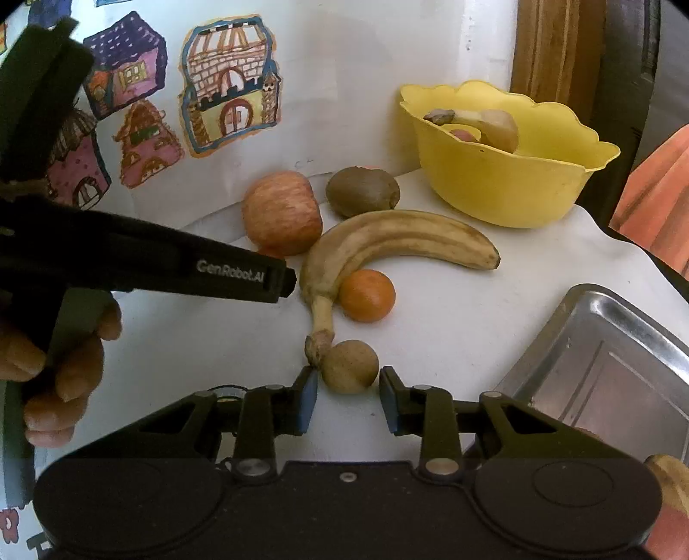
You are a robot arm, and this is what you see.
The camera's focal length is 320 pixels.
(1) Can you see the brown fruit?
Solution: Yes.
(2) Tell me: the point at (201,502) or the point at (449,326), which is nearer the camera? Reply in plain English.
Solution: The point at (201,502) sits closer.
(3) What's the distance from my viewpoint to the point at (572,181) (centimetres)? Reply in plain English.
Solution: 19 cm.
